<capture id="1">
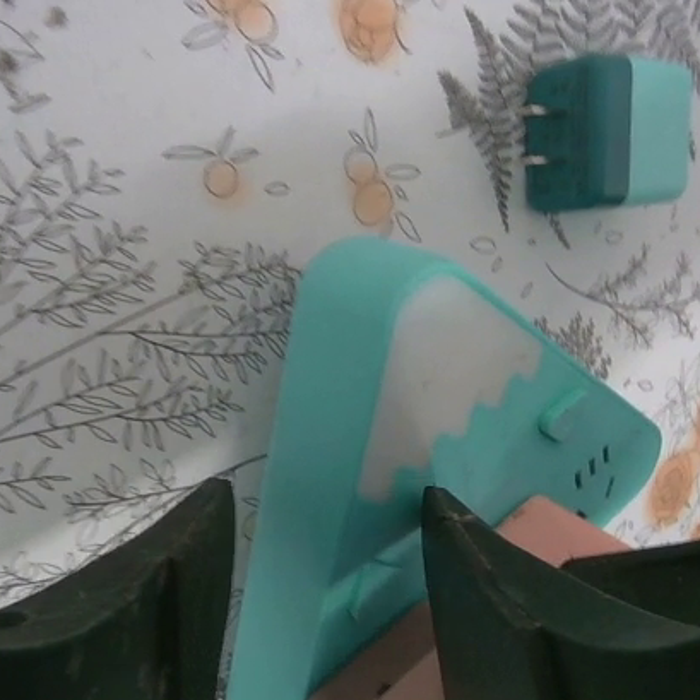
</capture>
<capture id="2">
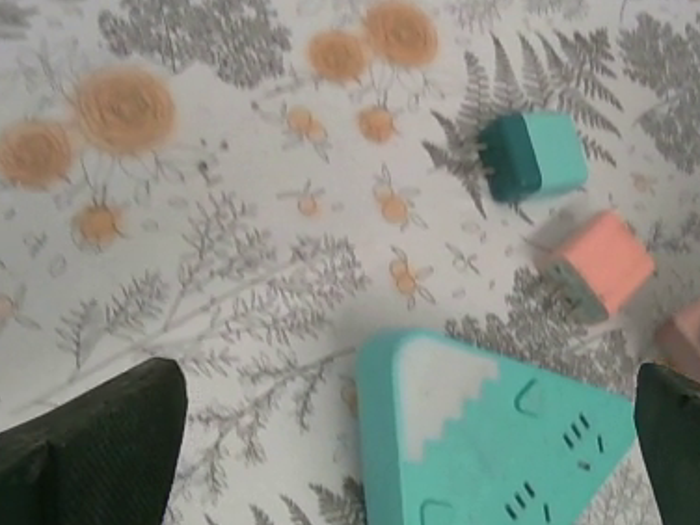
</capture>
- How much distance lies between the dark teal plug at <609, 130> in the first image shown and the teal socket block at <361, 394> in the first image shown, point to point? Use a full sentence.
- The estimated distance from the teal socket block at <361, 394> in the first image shown to the dark teal plug at <609, 130> in the first image shown is 4.4 in.
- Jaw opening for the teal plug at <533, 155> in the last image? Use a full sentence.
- The physical width of the teal plug at <533, 155> in the last image comes out to 2.0 in.
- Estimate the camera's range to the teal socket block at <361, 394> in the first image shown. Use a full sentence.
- Measured from the camera, the teal socket block at <361, 394> in the first image shown is 5.3 in away.
